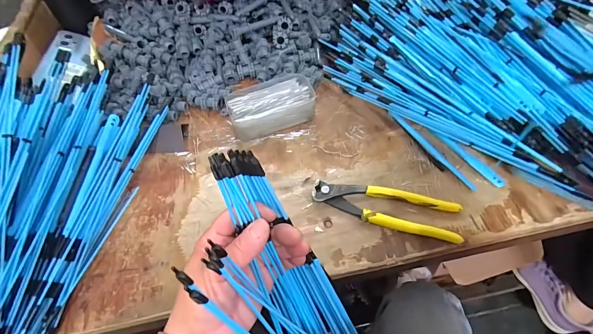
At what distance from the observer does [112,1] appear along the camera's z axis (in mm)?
615

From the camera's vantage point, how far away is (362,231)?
13.90 inches

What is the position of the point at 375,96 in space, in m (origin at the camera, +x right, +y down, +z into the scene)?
(0.110, -0.098, 0.440)

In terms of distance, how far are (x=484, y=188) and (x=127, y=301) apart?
0.41 meters

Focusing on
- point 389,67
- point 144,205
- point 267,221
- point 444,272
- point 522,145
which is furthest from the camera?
point 444,272

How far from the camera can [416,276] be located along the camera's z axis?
0.86 metres

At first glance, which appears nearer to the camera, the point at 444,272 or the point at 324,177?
the point at 324,177

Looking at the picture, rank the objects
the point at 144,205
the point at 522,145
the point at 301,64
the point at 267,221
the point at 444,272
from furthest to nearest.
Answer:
the point at 444,272, the point at 301,64, the point at 144,205, the point at 522,145, the point at 267,221

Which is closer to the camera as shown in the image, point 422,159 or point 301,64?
point 422,159

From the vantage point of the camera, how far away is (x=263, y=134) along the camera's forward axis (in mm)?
436

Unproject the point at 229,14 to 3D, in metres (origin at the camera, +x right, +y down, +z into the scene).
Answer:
(-0.113, -0.257, 0.531)

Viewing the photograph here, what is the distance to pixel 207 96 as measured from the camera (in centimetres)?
46.1

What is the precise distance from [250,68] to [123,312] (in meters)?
0.36

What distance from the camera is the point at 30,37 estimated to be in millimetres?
498

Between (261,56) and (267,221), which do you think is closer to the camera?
(267,221)

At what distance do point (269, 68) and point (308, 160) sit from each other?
16.6 cm

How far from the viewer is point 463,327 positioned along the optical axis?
0.40m

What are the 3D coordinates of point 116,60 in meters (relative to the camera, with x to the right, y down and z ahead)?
(-0.281, -0.166, 0.494)

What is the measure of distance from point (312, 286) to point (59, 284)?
249 millimetres

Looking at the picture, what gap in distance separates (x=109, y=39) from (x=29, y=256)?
1.154 ft

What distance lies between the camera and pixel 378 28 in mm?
486

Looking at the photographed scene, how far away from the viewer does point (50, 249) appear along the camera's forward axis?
0.32 meters

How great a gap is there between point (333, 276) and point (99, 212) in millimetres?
265
